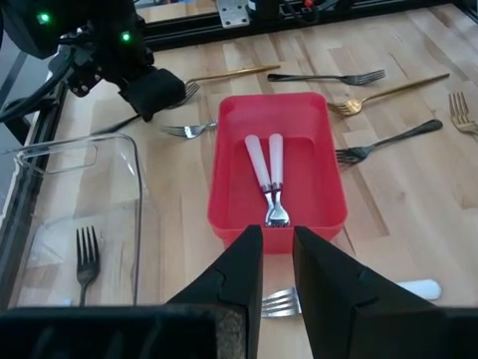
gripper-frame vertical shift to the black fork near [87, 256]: down: 13.8cm
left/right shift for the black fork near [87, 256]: left: 18.5cm
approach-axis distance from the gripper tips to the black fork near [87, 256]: 20.1cm
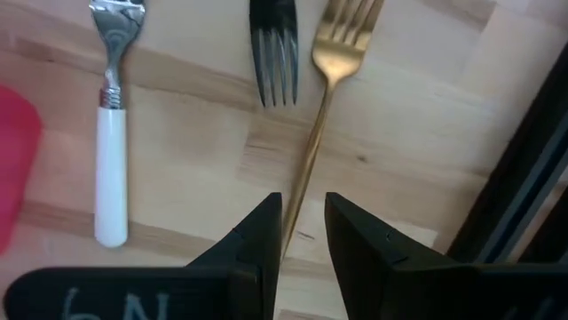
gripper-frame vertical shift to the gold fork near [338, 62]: up: 4.9cm
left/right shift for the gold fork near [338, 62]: right: 1.9cm
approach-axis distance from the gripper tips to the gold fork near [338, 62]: 6.8cm
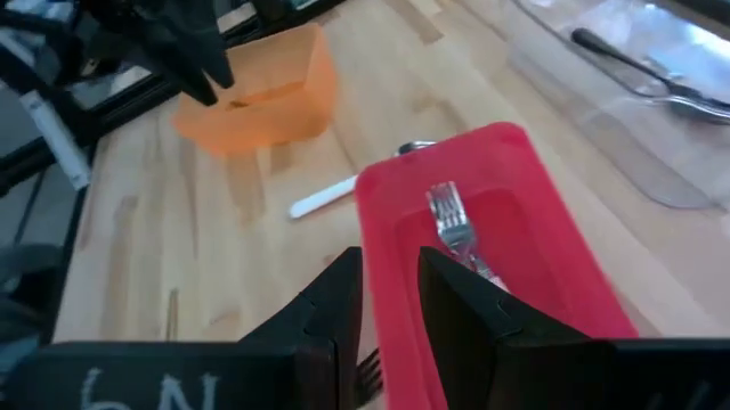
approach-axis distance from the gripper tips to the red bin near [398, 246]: 18.2cm
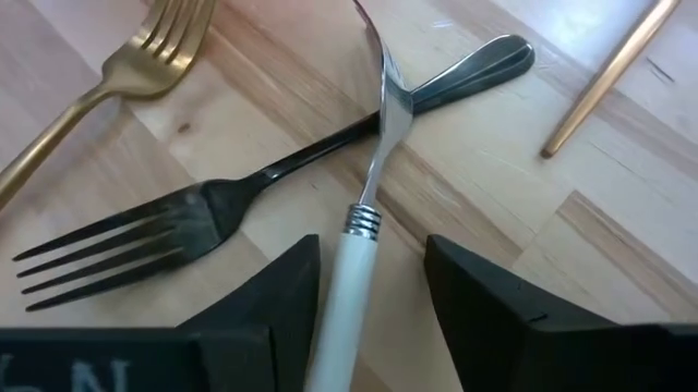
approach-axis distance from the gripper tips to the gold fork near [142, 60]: 4.7cm
